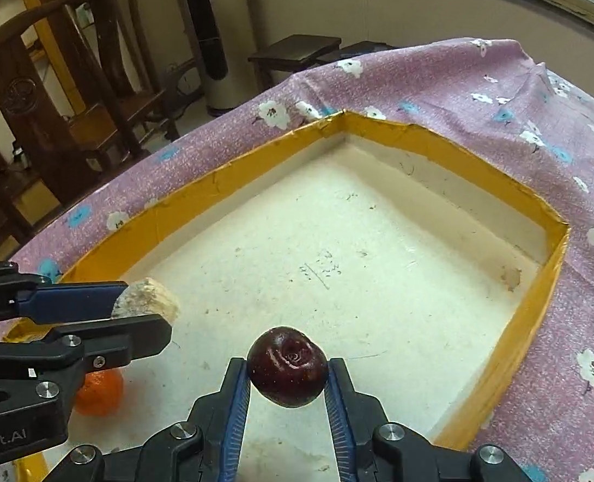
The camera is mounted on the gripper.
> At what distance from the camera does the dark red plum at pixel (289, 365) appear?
105 mm
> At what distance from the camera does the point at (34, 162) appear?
601 mm
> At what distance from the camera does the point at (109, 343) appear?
105 mm
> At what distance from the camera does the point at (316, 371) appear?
107 mm
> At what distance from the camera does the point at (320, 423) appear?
137 mm
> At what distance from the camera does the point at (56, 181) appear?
666 mm
